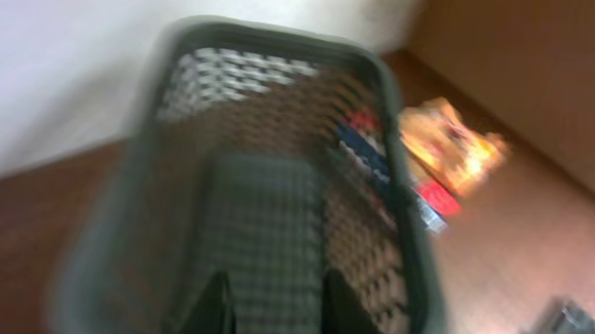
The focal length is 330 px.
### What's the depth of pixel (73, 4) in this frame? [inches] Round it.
18 in.

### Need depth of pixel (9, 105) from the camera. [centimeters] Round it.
50 cm.

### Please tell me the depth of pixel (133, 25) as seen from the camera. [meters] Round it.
0.53 m.

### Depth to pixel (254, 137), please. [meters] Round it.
0.64 m.

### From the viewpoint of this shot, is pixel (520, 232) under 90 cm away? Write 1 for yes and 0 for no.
1

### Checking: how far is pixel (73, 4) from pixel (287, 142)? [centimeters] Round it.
39 cm.

